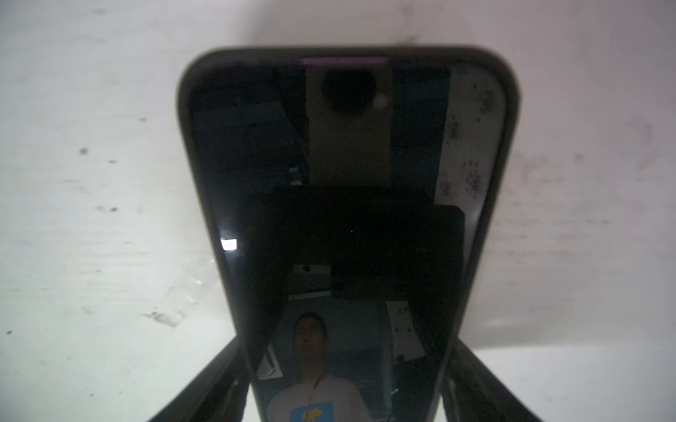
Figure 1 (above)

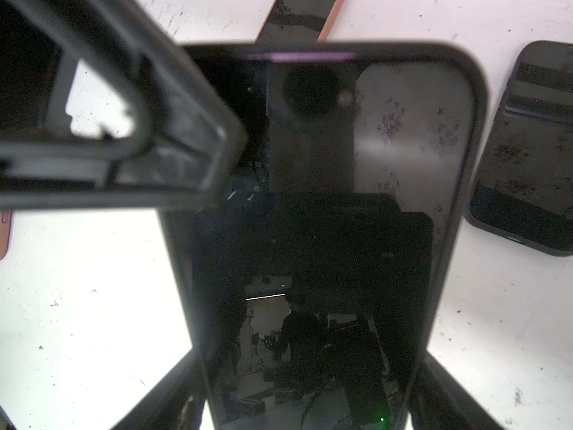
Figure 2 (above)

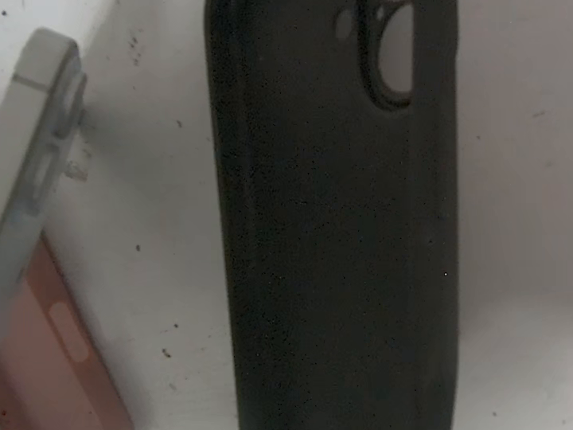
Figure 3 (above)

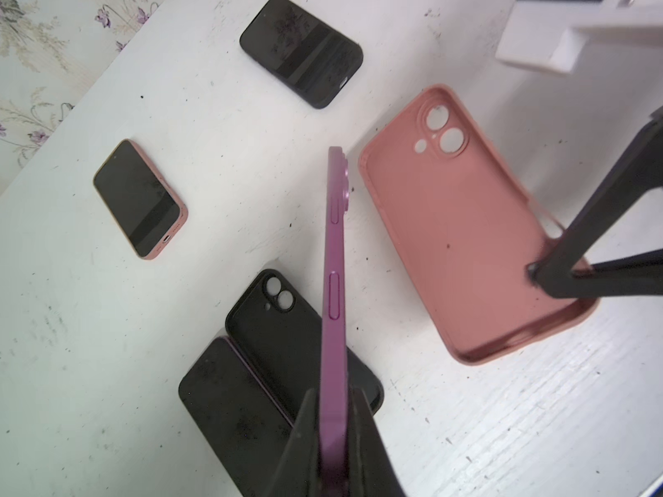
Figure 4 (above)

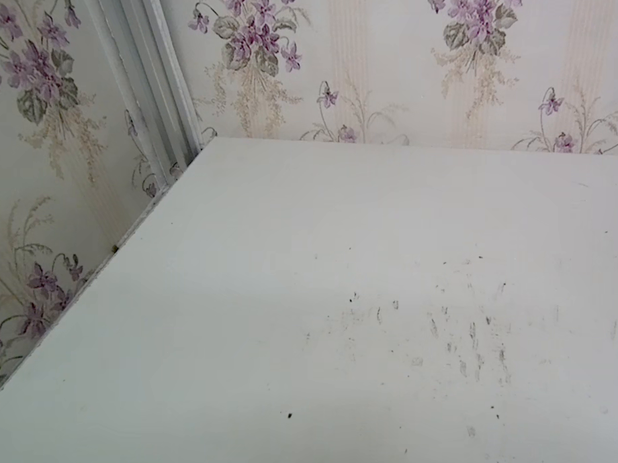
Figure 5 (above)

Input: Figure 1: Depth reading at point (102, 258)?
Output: Roughly 94mm.
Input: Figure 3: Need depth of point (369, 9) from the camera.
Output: Roughly 115mm.
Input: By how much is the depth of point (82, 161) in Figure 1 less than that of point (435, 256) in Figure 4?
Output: 92mm.
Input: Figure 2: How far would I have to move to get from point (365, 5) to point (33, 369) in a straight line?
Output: Roughly 506mm.
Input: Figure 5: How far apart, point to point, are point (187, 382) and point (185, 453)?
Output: Roughly 44mm.
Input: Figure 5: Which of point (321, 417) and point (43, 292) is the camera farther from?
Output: Point (43, 292).
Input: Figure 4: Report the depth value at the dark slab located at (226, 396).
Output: Roughly 258mm.
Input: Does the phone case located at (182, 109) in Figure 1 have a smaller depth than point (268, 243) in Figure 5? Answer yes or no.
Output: Yes.
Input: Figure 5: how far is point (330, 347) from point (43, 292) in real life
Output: Roughly 259mm.
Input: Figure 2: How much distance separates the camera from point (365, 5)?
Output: Roughly 257mm.
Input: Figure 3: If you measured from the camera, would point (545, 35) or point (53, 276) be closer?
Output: Point (545, 35).
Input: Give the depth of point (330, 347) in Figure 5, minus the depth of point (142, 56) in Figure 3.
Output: 118mm.
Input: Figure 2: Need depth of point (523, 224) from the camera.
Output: Roughly 169mm.
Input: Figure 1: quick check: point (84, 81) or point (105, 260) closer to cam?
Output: Point (84, 81).
